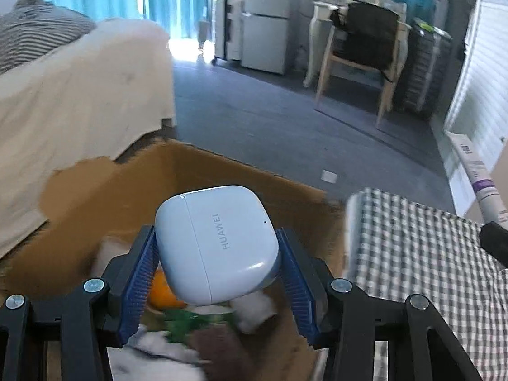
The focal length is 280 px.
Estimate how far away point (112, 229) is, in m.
0.32
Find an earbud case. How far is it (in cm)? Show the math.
Pixel: (217, 244)
Edge pixels: (159, 256), (275, 233)
Span in pixels = sqrt((275 - 159)^2 + (256 - 233)^2) = 118 px
True span: about 4.6 cm
Depth = focal length * true span / span in pixels = 280 * 4.6 / 118 = 10.9 cm
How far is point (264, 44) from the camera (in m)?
2.20
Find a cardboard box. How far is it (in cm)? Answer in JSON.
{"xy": [227, 169], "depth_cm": 33.4}
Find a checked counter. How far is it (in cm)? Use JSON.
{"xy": [431, 259], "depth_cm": 31.3}
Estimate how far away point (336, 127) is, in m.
1.63
